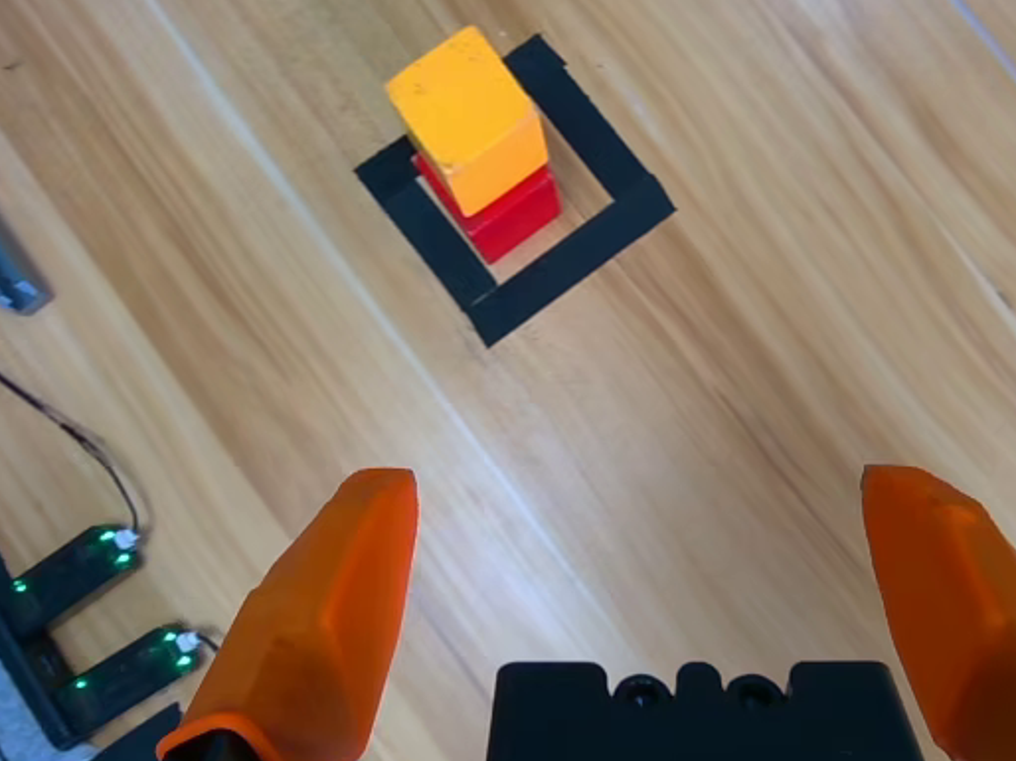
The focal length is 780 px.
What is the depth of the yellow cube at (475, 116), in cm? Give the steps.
Real size ~ 3.9 cm
Opposite edges: (423, 152), (519, 86)
Apparent size = sqrt((519 - 423)**2 + (152 - 86)**2) = 116 px
Distance = focal length * real size / apparent size = 780 * 3.9 / 116 = 26.2 cm
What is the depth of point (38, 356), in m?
0.344
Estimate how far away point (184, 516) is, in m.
0.338
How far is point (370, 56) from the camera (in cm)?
34.6
